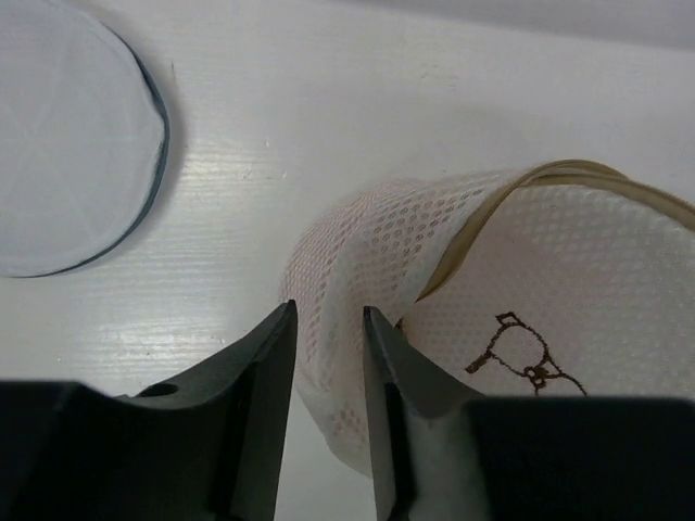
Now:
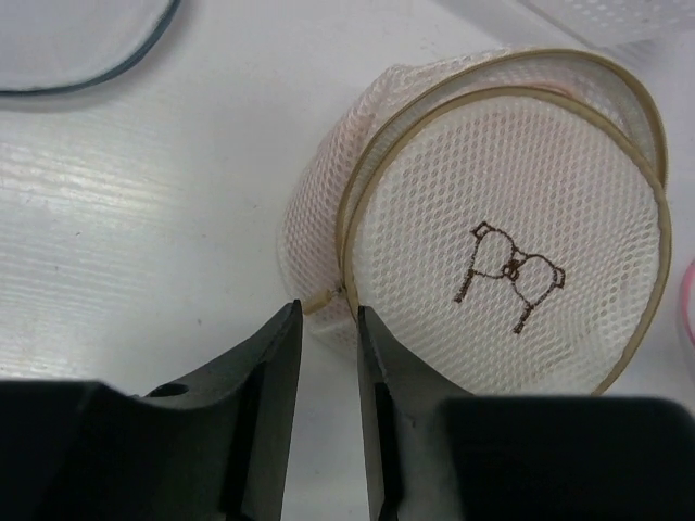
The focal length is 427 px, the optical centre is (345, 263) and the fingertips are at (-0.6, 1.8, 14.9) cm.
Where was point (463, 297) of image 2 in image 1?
[475, 370]
